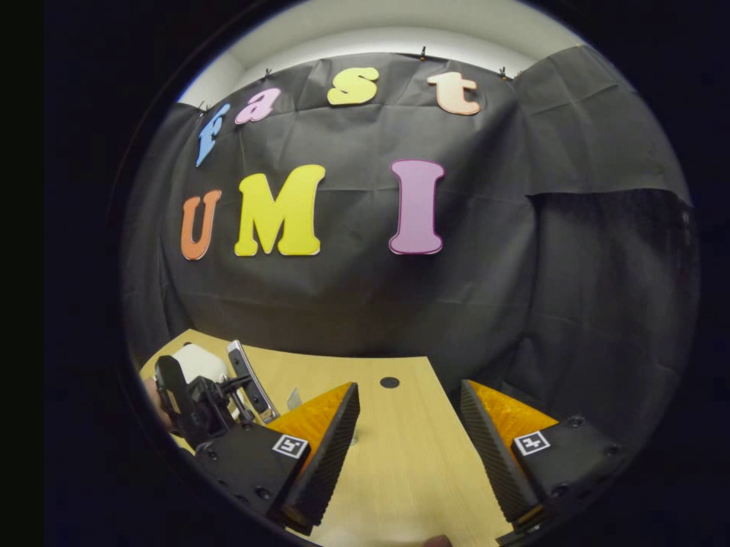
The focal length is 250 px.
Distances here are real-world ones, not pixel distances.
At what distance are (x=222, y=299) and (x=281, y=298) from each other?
24.3 centimetres

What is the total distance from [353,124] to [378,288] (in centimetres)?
62.5

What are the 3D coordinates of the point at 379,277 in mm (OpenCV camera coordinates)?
(43, 13, 753)

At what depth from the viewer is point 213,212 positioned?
29.77 inches

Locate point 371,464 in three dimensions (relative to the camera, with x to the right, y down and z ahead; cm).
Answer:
(-0.8, 40.9, 34.2)

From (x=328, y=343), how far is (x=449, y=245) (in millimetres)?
528

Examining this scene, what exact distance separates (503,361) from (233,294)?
1.028m

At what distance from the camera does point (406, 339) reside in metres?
0.776

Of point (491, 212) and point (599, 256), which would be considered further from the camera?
point (491, 212)

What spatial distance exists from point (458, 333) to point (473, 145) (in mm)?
730

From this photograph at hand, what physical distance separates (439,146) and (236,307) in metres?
0.913

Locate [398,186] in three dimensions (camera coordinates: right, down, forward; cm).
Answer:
(9.4, -30.3, 71.5)

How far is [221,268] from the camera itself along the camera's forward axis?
0.780 metres

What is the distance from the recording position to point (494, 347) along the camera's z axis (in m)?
0.768

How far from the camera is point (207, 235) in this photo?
0.759m

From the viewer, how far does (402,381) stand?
2.097ft

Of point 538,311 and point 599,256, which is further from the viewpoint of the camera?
point 538,311

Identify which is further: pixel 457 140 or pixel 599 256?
pixel 457 140

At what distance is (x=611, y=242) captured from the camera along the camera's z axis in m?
0.424

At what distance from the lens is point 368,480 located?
29.7 cm

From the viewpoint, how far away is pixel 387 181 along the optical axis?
2.354 feet
